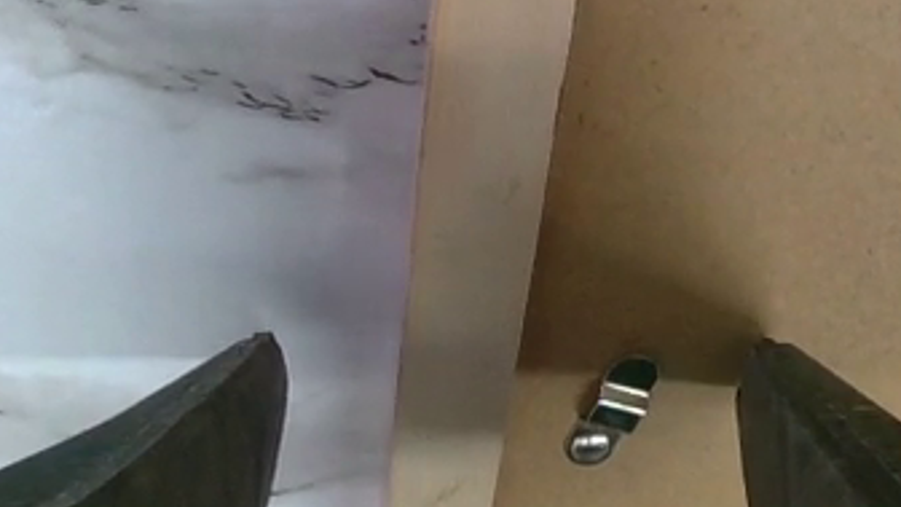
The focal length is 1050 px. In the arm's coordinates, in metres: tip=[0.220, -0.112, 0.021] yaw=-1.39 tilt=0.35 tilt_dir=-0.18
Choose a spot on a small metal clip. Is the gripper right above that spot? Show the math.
Small metal clip: at (618, 411)
Spot straight below the gripper: (517, 370)
Gap right in the image ≈ 0.015 m
Gap up in the image ≈ -0.011 m
Image right, in the arm's axes = (cos(yaw), sin(yaw)) = (cos(-1.39), sin(-1.39)) = (0.180, -0.984)
Image up, in the arm's axes = (-sin(yaw), cos(yaw)) = (0.984, 0.180)
Move = gap right × image right + gap up × image up = 0.015 × (0.180, -0.984) + (-0.011) × (0.984, 0.180) = (-0.008, -0.017) m
Target = tip + move = (0.220, -0.112) + (-0.008, -0.017) = (0.212, -0.129) m
Length of the move = √((-0.008)² + (-0.017)²) = 0.019 m
Lined up (within 0.02 m)? 0.019 < 0.02, so yes
